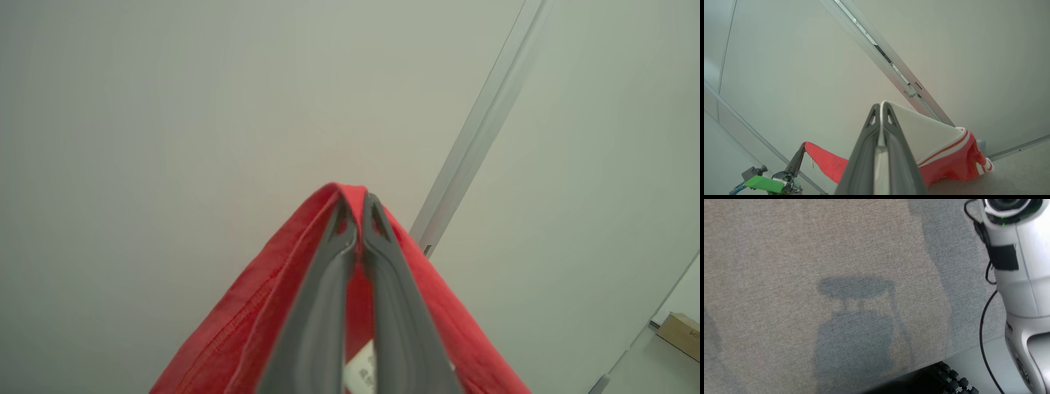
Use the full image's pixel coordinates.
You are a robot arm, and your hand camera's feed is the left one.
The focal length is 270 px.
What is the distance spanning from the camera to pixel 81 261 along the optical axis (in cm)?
30.3

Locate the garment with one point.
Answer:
[245,317]

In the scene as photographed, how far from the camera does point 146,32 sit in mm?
255

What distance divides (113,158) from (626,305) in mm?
1233

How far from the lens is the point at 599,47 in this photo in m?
0.427

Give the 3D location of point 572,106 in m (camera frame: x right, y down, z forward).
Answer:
(0.389, -0.143, 0.451)

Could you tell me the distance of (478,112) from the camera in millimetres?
397

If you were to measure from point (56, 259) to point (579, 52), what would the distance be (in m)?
0.797

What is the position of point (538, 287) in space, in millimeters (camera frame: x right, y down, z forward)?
(422, 224, 582)

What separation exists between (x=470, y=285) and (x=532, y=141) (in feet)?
0.951

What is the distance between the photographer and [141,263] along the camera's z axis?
32.4cm

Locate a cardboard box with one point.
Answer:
(681, 334)

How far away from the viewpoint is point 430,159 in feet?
1.301

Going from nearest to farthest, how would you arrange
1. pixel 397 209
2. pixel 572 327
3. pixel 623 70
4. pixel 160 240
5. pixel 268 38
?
pixel 268 38
pixel 160 240
pixel 397 209
pixel 623 70
pixel 572 327

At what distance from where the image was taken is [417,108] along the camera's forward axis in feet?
1.197

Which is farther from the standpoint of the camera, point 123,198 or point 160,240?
point 160,240

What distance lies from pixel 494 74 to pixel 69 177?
1.809 ft

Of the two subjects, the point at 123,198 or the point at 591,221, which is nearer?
the point at 123,198

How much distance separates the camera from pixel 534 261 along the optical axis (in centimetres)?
54.8
